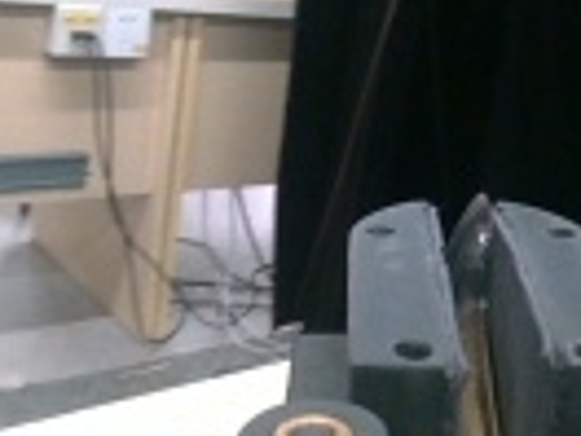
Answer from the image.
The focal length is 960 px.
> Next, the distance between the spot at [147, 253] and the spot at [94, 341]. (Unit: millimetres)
I'd say 203 millimetres.
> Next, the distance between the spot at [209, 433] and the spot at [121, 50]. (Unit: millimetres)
I'd say 1142 millimetres.
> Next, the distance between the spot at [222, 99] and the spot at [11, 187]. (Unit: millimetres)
I'd say 416 millimetres.
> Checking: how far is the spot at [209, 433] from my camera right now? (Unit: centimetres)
61.9 centimetres or so.
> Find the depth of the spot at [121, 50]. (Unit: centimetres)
165.5 centimetres from the camera.
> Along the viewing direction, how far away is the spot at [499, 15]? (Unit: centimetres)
I'd say 161.5 centimetres.
